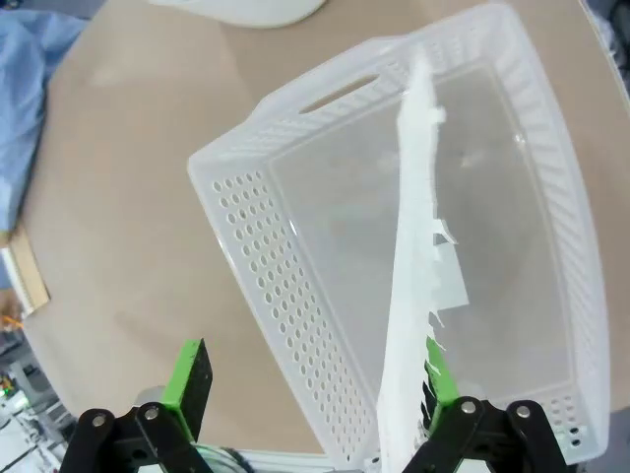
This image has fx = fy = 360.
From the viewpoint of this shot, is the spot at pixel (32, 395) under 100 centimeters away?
no
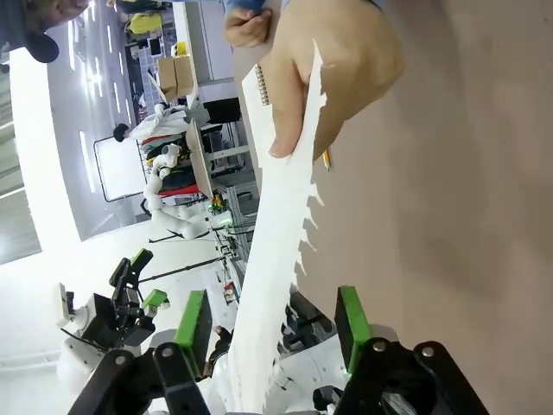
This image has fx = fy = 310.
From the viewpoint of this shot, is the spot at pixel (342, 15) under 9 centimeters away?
no
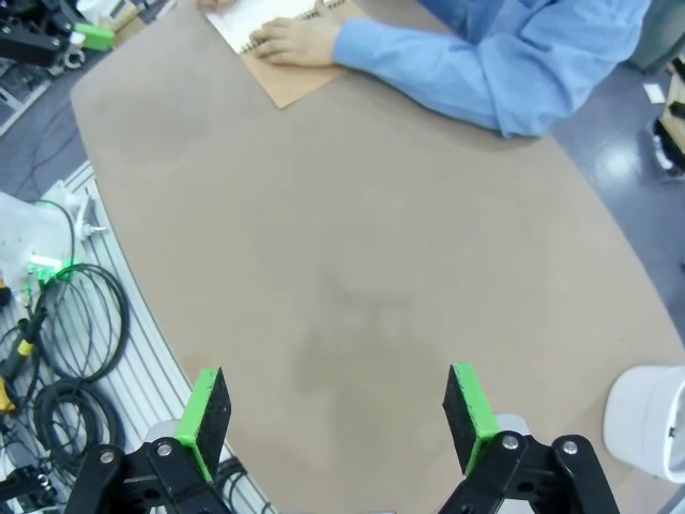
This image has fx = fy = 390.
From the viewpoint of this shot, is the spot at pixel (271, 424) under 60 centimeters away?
yes
